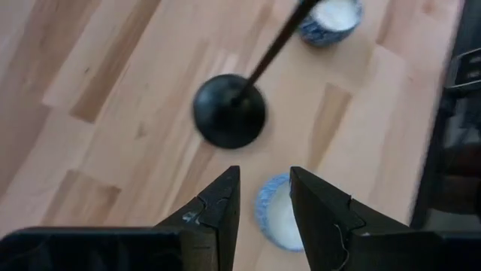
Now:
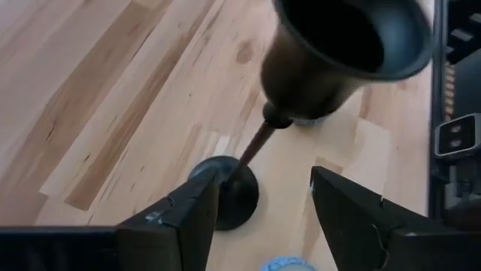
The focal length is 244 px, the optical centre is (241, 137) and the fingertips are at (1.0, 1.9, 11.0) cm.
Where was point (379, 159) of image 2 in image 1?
[390, 89]
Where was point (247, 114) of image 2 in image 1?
[258, 31]
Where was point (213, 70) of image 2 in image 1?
out of view
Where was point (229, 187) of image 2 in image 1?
[239, 103]
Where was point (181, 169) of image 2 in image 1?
[187, 86]
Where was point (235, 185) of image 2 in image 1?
[244, 103]
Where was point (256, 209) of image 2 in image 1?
[263, 130]
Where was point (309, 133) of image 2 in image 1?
[321, 57]
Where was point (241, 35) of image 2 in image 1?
out of view
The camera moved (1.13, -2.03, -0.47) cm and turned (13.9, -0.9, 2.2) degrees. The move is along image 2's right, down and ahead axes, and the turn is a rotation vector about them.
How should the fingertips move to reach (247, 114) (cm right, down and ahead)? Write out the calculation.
Same point in image 1: (258, 31)
Lens distortion: small
Corrected for the turn = (258, 31) rotated by (-13.9, 0.9, -2.2) degrees = (258, 95)
Shift in y = 95 − 114 = -19 px
Pixels from centre = 95 − 137 = -42 px
Depth = (focal length × move down − pixels from centre × move ahead) ÷ shift = (244 × (-2.03) − (-42) × (-0.47)) ÷ (-19) = (-495.32 − 19.74) ÷ (-19) = -515.06 ÷ (-19) = 27.1 cm
Right of the camera = (x − centre x) × depth ÷ focal length = (247 − 241) × 27.1 ÷ 244 = 0.7 cm
Down from the camera = (y − centre y) × depth ÷ focal length = (114 − 137) × 27.1 ÷ 244 = -2.6 cm
Offset = (right, down, depth) − fingertips = (0.7, -2.6, 27.1) − (1.0, 1.9, 11.0) = (-0.3, -4.5, 16.1) cm
If I closed now, would that point be between the fingertips? no
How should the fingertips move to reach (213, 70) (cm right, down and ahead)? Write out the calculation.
Same point in image 1: out of view, so can't triangulate
Estimated depth ≈ 28.7 cm
Right of the camera = (x − centre x) × depth ÷ focal length = (213 − 241) × 28.7 ÷ 244 = -3.3 cm
Down from the camera = (y − centre y) × depth ÷ focal length = (70 − 137) × 28.7 ÷ 244 = -7.9 cm
Offset = (right, down, depth) − fingertips = (-3.3, -7.9, 28.7) − (1.0, 1.9, 11.0) = (-4.3, -9.8, 17.7) cm
If I closed now, would that point be between the fingertips? no
